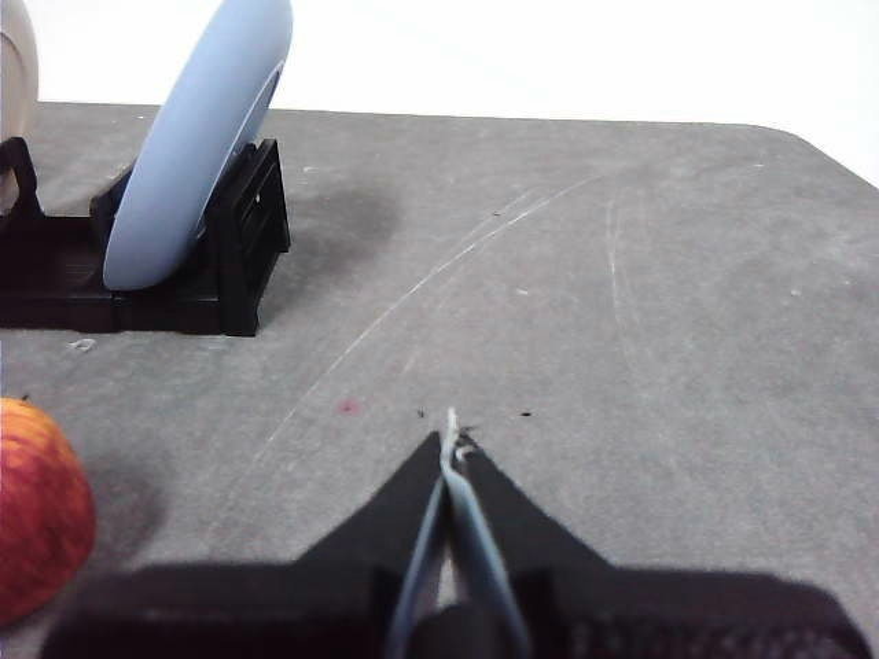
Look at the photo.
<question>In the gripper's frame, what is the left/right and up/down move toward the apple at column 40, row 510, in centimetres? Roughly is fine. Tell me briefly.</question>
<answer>You'd move 13 centimetres to the left and 5 centimetres down.</answer>
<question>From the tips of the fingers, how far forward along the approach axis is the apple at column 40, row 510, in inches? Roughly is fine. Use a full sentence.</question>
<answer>The gripper's remaining advance to be level with the apple at column 40, row 510 is 2 inches.</answer>
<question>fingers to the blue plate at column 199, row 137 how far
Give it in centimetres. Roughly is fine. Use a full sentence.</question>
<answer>The separation between the fingertips and the blue plate at column 199, row 137 measures 21 centimetres.</answer>
